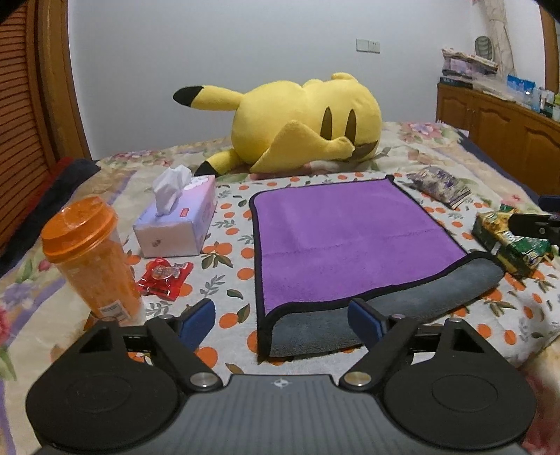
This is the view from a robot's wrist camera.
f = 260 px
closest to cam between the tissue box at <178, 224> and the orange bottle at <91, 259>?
I'd say the orange bottle.

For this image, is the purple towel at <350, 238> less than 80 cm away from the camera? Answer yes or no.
Yes

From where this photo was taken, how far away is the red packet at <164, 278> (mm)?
That's 289 mm.

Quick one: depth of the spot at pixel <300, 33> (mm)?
Approximately 1217 mm.

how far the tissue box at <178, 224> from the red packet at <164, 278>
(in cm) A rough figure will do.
Around 7 cm.

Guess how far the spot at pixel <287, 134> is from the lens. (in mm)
Maybe 492 mm.

